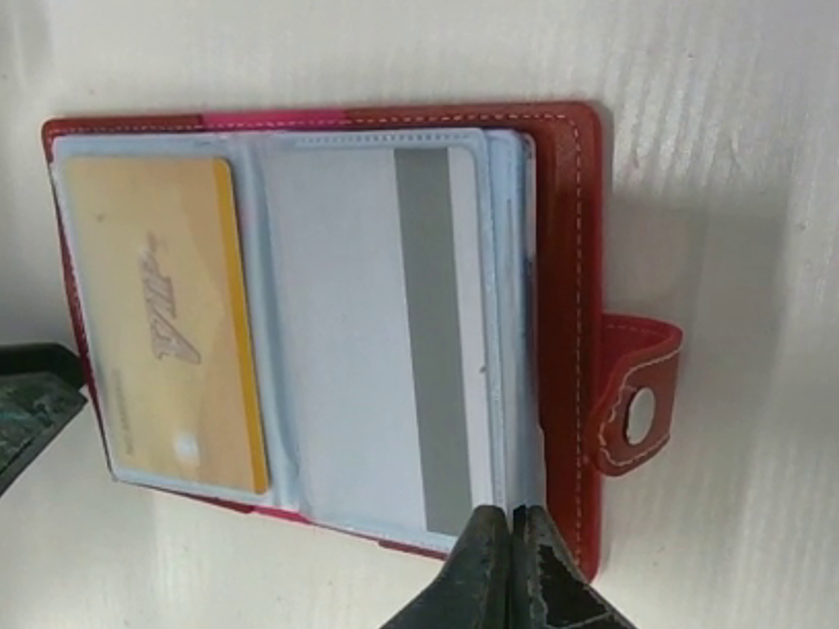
(1) Tell me how wide the card holder seen at x=454, y=378 is.
A: 203 millimeters
B: 47 millimeters
C: 98 millimeters
D: 23 millimeters
Solution: C
(2) How far is the yellow-orange card seen at x=155, y=252 from me, looking through this camera?
A: 223 millimeters
B: 106 millimeters
C: 323 millimeters
D: 154 millimeters
Solution: A
